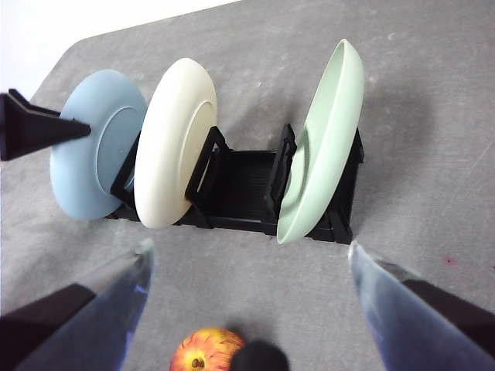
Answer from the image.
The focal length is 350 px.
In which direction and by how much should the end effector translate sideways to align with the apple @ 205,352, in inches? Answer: left 1.6 in
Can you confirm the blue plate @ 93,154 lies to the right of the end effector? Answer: nope
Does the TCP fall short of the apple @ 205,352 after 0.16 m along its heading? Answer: nope
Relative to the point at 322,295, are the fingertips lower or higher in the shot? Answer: higher
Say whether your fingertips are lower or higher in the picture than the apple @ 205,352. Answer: higher
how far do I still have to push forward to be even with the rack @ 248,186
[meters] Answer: 0.318 m
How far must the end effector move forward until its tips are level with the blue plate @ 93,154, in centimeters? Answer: 27.2 cm
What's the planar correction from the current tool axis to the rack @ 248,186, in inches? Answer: left 0.2 in, down 3.9 in
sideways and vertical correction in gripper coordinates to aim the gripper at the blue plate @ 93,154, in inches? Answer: left 7.2 in, down 1.6 in
